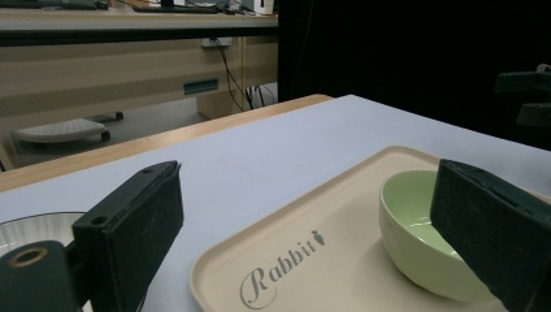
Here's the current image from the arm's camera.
Estimate the camera's range to the surface at (208, 163).
roughly 15.4 in
I'd like to know the distance between the surface at (208, 163) and the surface at (155, 26).
roughly 33.9 in
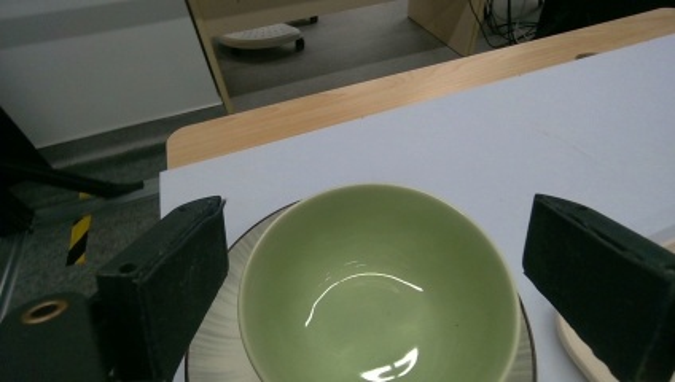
Estimate the camera's range to the surface at (161, 320).
roughly 2.5 in
I'd like to know the distance between the bowl at pixel (374, 287) and the surface at (161, 320).
roughly 6.4 in
